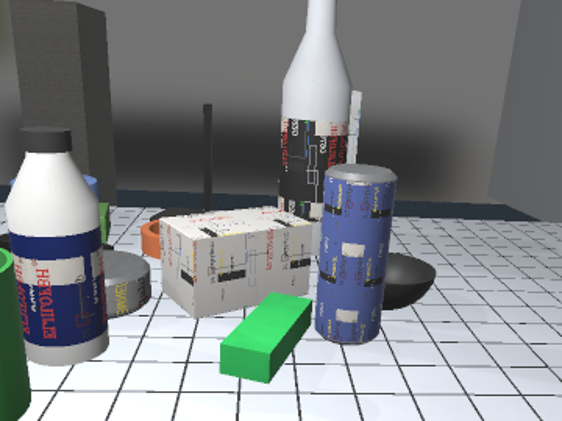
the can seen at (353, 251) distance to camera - 0.399 meters
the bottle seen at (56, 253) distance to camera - 0.359 meters
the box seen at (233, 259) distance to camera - 0.464 meters
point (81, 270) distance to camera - 0.370 meters
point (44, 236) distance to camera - 0.354 meters
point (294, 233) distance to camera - 0.493 meters
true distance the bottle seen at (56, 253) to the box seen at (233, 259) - 0.148 meters
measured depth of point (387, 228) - 0.406 meters
